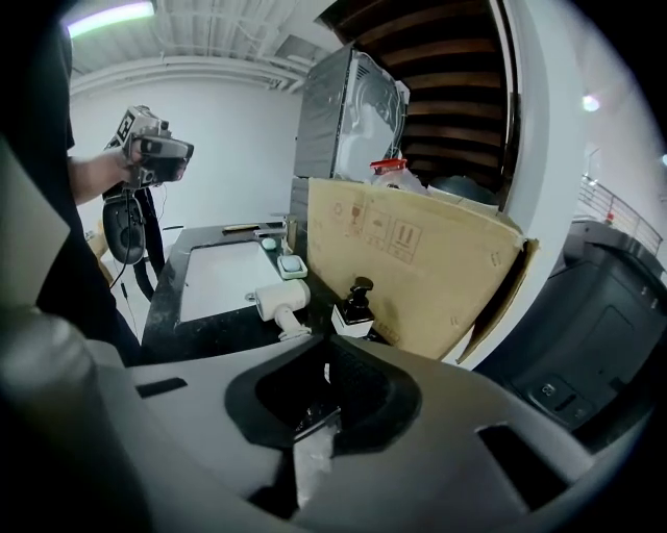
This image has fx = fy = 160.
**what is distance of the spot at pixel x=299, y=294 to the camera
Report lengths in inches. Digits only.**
14.0

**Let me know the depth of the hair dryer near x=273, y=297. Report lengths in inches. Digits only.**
12.6

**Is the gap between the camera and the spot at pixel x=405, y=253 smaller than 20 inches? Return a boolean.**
true

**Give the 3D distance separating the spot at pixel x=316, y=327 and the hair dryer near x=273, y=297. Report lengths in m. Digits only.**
0.123

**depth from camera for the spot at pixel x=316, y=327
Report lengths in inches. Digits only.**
14.0

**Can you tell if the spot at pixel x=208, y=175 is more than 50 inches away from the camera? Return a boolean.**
true

